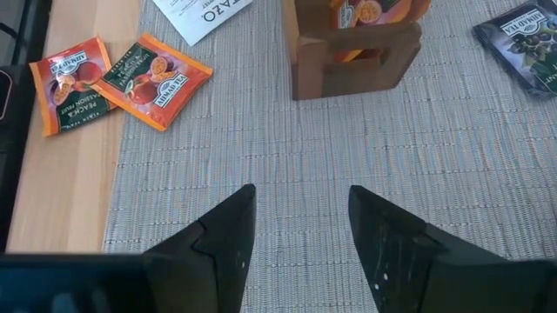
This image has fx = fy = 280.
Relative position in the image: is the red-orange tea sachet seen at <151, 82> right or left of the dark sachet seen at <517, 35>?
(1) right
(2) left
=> (2) left
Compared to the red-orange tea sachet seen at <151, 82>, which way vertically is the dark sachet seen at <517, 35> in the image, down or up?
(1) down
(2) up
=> (2) up
